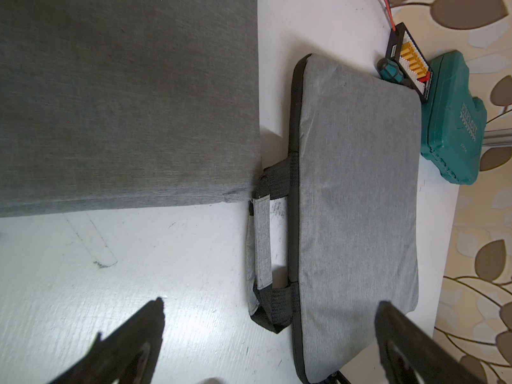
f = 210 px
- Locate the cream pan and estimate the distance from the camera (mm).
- I'd need a view that shows the cream pan, and this one doesn't.
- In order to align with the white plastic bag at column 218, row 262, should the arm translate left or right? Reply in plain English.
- I can't spot any white plastic bag.
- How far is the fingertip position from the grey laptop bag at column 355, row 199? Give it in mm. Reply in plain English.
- The gap from the gripper tips to the grey laptop bag at column 355, row 199 is around 237 millimeters.
